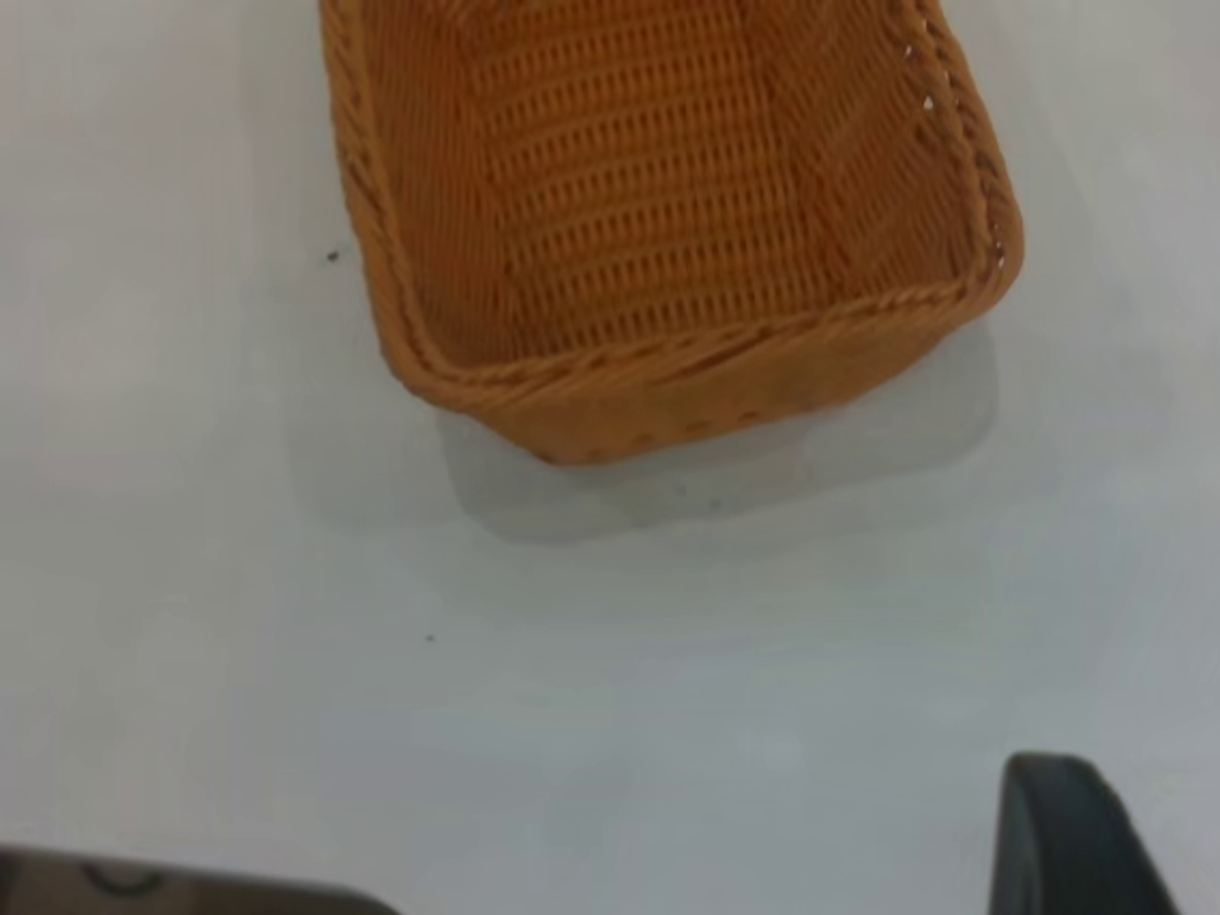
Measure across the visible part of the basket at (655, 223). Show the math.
Actual size: about 20.5 cm
Opposite edges: (359, 231), (1021, 231)
Size in pixels = 1021 - 359 = 662 px
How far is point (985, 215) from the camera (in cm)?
40.5
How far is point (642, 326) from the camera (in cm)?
48.9
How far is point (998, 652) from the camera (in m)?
0.44
